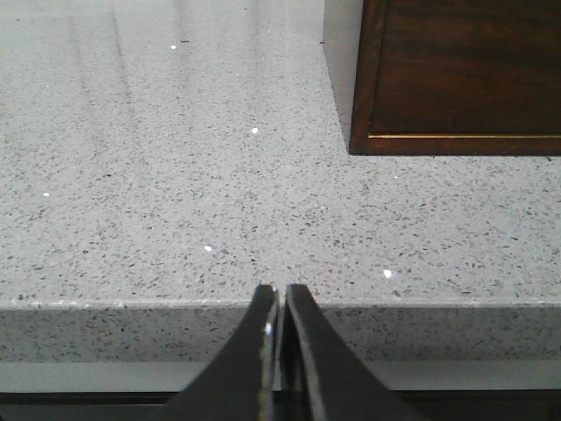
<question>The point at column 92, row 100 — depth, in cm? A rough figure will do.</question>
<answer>37cm</answer>
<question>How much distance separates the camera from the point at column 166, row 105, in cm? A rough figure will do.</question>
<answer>36cm</answer>
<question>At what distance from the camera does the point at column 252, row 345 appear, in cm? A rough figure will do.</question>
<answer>8cm</answer>
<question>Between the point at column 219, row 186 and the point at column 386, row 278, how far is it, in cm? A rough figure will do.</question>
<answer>11cm</answer>
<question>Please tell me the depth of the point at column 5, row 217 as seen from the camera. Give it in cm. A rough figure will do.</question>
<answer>23cm</answer>
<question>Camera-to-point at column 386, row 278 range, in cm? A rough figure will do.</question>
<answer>19cm</answer>
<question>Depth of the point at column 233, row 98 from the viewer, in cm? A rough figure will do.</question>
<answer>37cm</answer>
